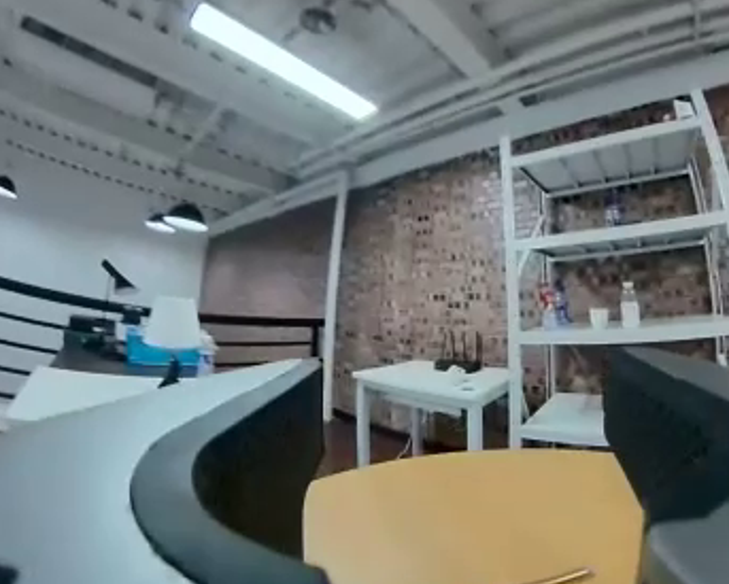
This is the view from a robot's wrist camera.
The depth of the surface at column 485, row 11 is 146 cm.
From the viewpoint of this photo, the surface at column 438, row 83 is 232 cm away.
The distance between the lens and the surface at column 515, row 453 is 78 cm.
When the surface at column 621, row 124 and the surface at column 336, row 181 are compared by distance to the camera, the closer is the surface at column 621, row 124.
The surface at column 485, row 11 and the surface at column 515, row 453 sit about 238 cm from each other.
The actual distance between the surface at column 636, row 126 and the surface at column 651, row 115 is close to 13 cm.
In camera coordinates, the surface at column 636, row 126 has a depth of 133 cm.
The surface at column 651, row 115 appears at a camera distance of 125 cm.
